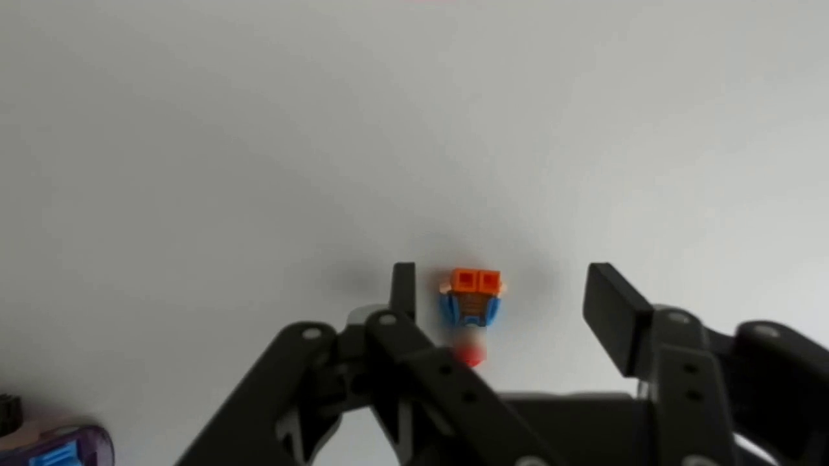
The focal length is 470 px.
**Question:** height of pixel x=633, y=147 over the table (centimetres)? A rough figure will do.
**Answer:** 0

